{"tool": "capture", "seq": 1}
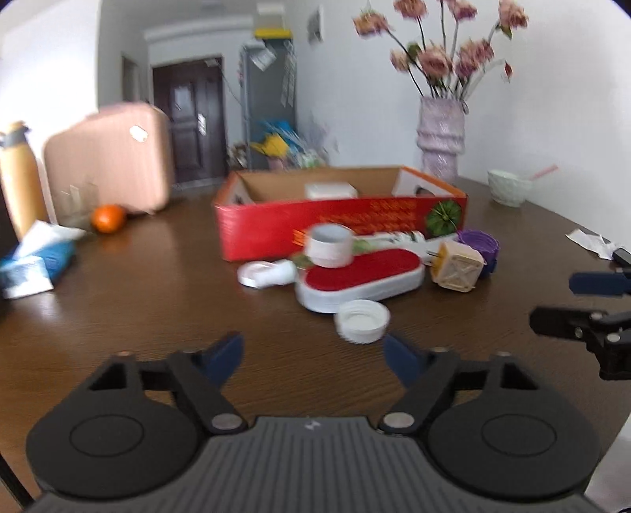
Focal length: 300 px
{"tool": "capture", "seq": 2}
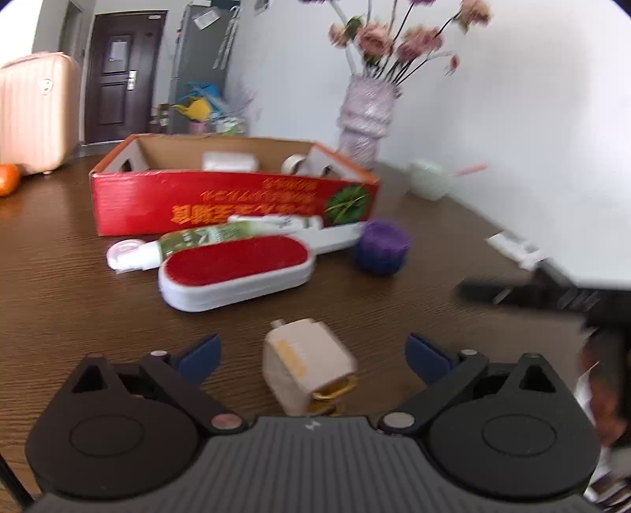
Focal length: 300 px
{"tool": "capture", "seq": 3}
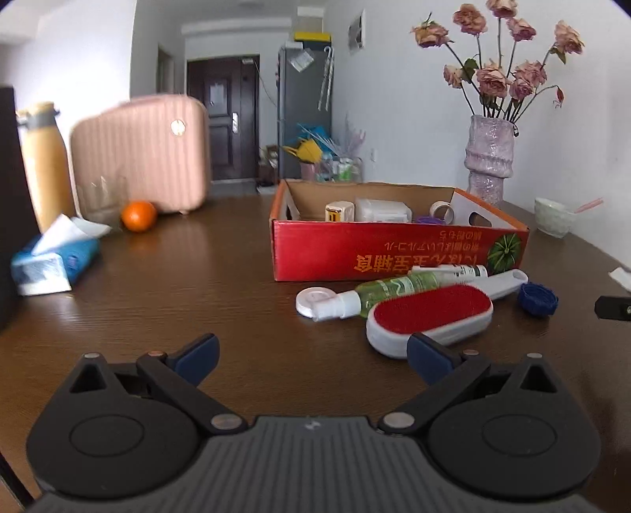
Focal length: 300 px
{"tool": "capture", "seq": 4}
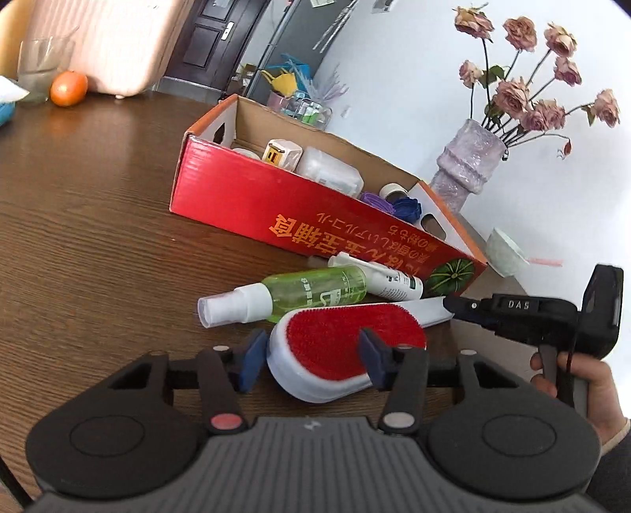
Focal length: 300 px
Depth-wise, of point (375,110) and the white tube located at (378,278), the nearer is the white tube located at (378,278).
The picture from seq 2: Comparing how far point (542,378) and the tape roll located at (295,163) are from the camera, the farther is the tape roll located at (295,163).
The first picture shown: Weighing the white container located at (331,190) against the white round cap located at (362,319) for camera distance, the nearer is the white round cap.
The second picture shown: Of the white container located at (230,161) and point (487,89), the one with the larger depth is point (487,89).
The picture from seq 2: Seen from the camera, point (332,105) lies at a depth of 1.159 metres.
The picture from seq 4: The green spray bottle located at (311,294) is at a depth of 0.192 metres.
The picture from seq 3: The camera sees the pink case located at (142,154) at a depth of 0.470 metres.
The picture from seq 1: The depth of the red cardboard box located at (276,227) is 0.338 metres.
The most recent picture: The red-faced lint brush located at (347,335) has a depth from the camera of 0.165 metres.
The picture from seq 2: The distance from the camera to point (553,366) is 0.217 metres.
